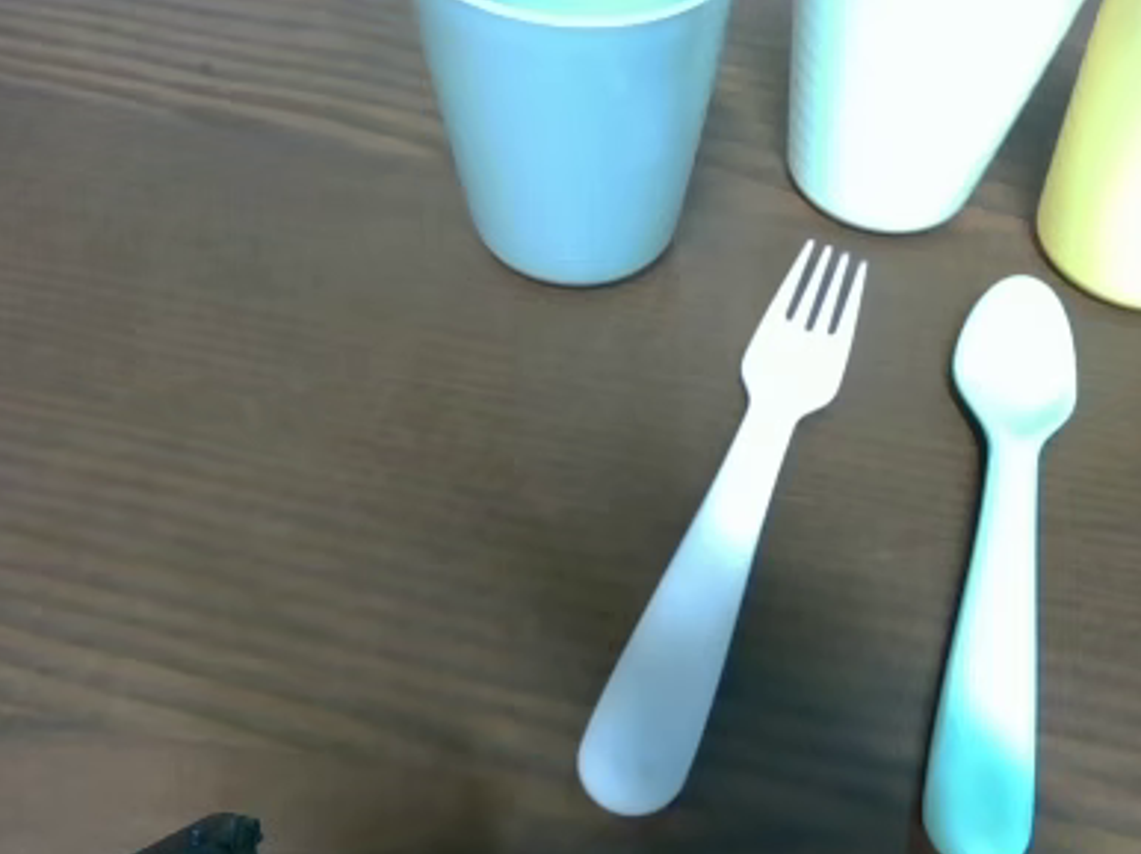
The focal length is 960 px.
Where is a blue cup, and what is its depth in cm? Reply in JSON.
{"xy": [574, 75], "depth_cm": 19.7}
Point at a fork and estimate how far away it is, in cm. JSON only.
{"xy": [639, 740], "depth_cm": 19.4}
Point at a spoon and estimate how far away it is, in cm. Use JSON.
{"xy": [1015, 361], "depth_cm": 25.3}
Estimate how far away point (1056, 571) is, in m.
0.231
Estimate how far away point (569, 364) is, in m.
0.248
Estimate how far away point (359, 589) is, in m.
0.209
